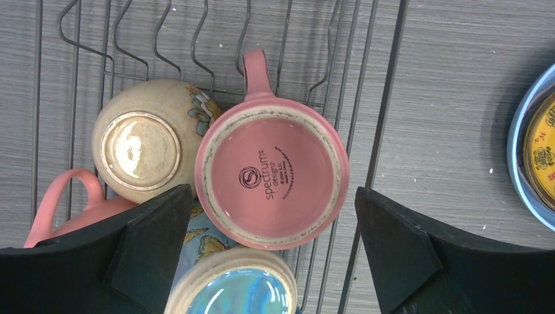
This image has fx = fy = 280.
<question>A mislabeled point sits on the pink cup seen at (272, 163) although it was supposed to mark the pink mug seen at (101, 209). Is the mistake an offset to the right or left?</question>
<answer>right</answer>
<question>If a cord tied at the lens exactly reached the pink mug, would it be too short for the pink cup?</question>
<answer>no</answer>
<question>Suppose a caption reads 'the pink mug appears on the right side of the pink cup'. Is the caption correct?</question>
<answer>no</answer>
